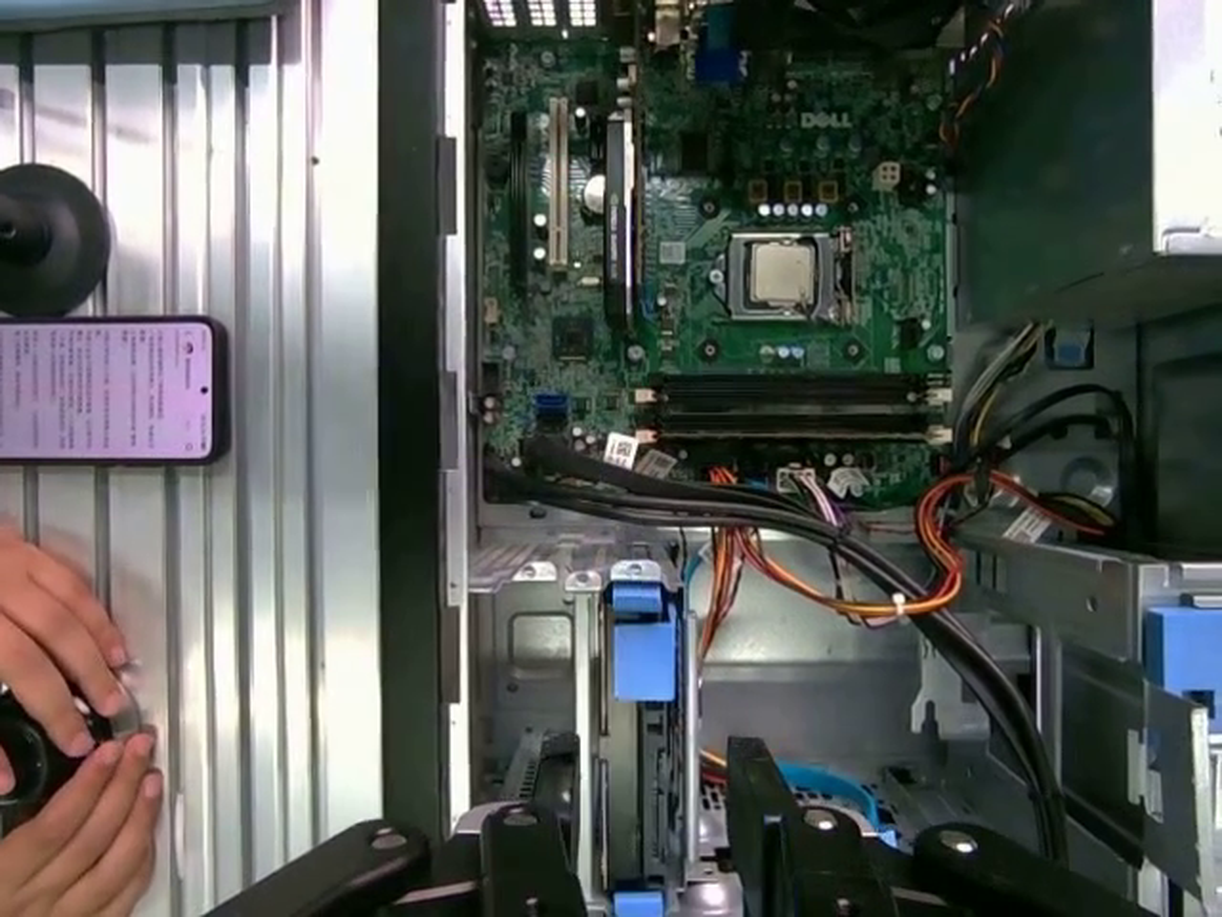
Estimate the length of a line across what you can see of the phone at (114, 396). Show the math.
Real size ≈ 7.7 cm
Opposite edges: (114, 318), (114, 463)
Size in pixels = 463 - 318 = 145 px
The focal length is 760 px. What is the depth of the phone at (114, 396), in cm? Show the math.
Depth = focal length * real size / size in pixels = 760 * 7.7 / 145 = 40.4 cm
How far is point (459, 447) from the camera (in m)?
0.24
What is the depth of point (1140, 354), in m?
0.40
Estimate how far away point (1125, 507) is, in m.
0.39
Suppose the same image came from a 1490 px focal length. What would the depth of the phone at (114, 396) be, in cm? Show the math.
Depth = focal length * real size / size in pixels = 1490 * 7.7 / 145 = 79.1 cm
